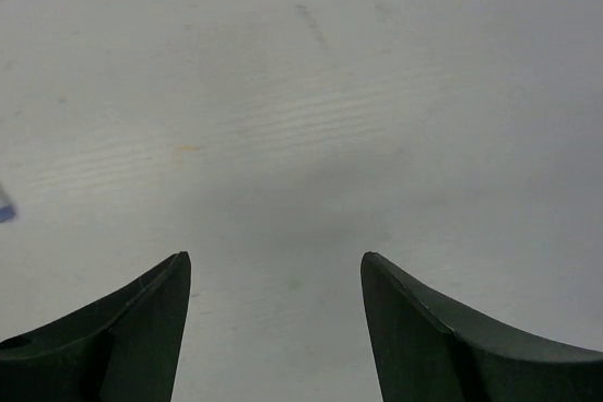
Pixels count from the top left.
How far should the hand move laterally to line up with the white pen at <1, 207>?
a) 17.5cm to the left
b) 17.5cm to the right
a
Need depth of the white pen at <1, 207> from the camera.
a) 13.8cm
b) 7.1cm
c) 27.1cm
c
